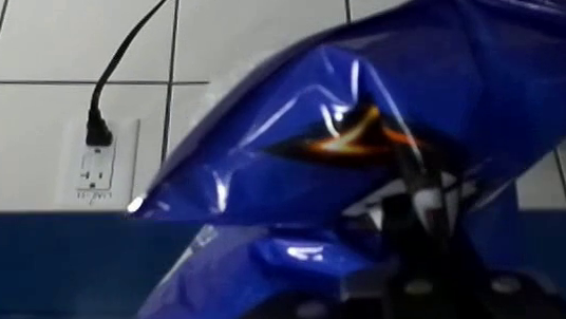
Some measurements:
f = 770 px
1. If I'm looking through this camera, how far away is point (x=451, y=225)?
approx. 146 mm
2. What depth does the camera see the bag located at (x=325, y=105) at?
approx. 145 mm
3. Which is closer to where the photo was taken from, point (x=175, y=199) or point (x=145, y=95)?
point (x=175, y=199)
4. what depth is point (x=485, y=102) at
approx. 143 mm
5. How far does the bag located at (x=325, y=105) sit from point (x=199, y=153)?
approx. 26 mm
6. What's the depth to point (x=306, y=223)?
approx. 155 mm
